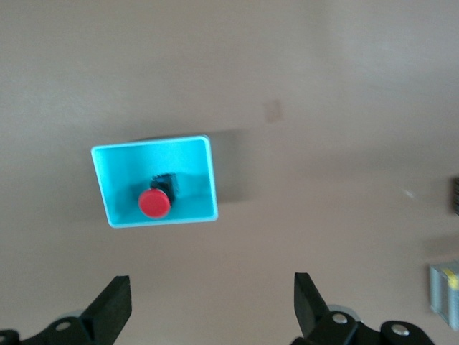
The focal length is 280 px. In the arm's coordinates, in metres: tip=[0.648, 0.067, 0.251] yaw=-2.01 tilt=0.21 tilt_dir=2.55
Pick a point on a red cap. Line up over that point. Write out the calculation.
Red cap: pixel (153, 200)
Spot straight below the gripper: (229, 166)
Offset right in the picture ≈ -0.092 m
Offset up in the picture ≈ -0.021 m
Picture right, in the arm's axes = (cos(yaw), sin(yaw)) = (cos(-2.01), sin(-2.01)) = (-0.425, -0.905)
Picture up, in the arm's axes = (-sin(yaw), cos(yaw)) = (0.905, -0.425)
Move = offset right * picture right + offset up * picture up = -0.092 * (-0.425, -0.905) + (-0.021) * (0.905, -0.425) = (0.020, 0.092) m
New position = tip + move = (0.648, 0.067) + (0.020, 0.092) = (0.668, 0.159) m
Distance to move = sqrt(0.020^2 + 0.092^2) = 0.094 m
Lined up before moving (within 0.02 m)? 0.094 >= 0.02, so no
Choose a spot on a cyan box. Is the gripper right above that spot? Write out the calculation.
Cyan box: pixel (126, 167)
Spot straight below the gripper: (229, 166)
Offset right in the picture ≈ -0.153 m
Offset up in the picture ≈ 0.002 m
Picture right, in the arm's axes = (cos(yaw), sin(yaw)) = (cos(-2.01), sin(-2.01)) = (-0.425, -0.905)
Picture up, in the arm's axes = (-sin(yaw), cos(yaw)) = (0.905, -0.425)
Move = offset right * picture right + offset up * picture up = -0.153 * (-0.425, -0.905) + 0.002 * (0.905, -0.425) = (0.067, 0.138) m
New position = tip + move = (0.648, 0.067) + (0.067, 0.138) = (0.715, 0.205) m
Distance to move = sqrt(0.067^2 + 0.138^2) = 0.153 m
Lined up (within 0.02 m)? 0.153 >= 0.02, so no
